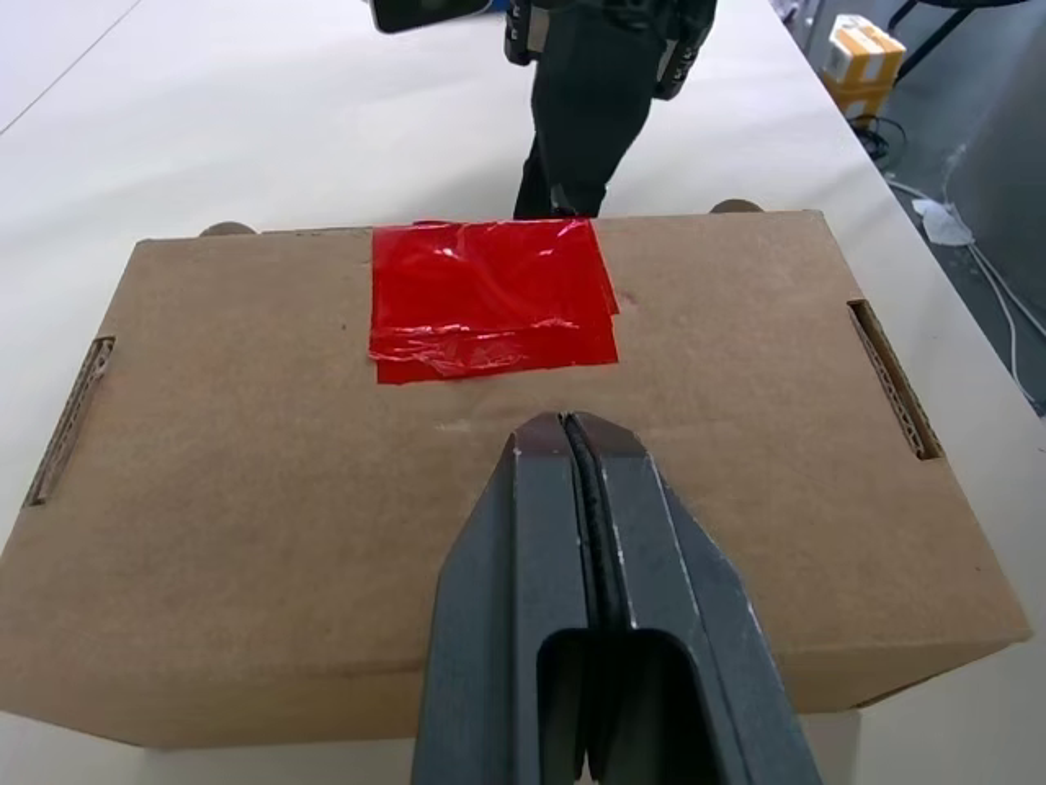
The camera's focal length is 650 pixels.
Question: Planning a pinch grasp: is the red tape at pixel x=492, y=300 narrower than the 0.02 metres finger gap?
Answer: nope

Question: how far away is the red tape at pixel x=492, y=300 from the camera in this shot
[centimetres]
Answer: The camera is 12.3 centimetres from the red tape at pixel x=492, y=300.

